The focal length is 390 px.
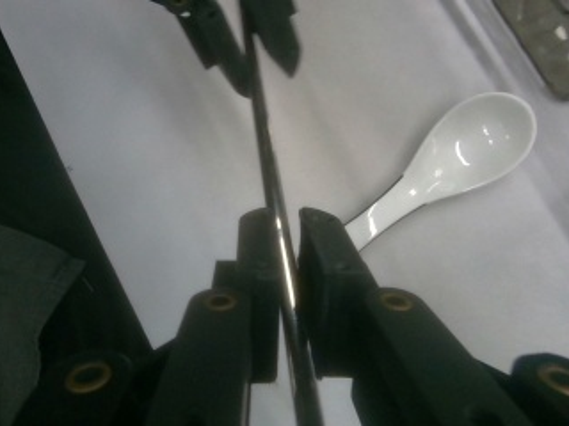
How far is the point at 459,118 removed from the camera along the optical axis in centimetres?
20.2

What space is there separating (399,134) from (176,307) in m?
0.15

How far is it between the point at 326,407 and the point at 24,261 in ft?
0.68

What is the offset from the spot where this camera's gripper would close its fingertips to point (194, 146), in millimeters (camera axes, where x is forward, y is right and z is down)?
(90, -47, -42)

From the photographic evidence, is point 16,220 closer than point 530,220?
No

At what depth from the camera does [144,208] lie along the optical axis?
0.20m

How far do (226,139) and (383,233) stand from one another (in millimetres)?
96

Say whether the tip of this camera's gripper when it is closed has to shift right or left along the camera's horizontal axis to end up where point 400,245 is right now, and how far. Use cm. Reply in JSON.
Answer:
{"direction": "right", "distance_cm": 6.1}

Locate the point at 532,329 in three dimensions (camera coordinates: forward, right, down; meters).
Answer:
(0.210, 0.128, 0.060)

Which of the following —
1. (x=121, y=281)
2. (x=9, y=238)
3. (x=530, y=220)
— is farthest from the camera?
(x=9, y=238)

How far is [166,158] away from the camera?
20.0cm

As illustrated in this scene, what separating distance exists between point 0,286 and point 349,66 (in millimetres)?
253

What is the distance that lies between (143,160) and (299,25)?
0.373ft

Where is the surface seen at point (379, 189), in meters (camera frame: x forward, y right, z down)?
(0.210, 0.050, -0.013)

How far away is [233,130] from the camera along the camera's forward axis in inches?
8.08

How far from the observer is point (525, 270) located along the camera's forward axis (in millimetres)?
213

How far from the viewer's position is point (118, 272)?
0.19m

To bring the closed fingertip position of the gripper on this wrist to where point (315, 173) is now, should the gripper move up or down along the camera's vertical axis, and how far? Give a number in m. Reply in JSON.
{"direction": "up", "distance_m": 0.028}

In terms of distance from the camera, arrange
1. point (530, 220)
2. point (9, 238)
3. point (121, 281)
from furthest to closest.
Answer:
point (9, 238) → point (530, 220) → point (121, 281)

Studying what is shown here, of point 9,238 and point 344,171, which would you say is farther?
point 9,238

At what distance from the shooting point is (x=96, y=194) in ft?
0.64

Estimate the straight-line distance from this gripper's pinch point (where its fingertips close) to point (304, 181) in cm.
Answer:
9.7

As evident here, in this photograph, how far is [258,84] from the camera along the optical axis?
0.15 meters

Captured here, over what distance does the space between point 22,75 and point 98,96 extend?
0.144 ft

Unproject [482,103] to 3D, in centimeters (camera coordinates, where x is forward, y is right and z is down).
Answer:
(20.0, 9.8, -5.4)

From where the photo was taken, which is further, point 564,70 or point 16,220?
point 16,220

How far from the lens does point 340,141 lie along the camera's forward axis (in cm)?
21.0
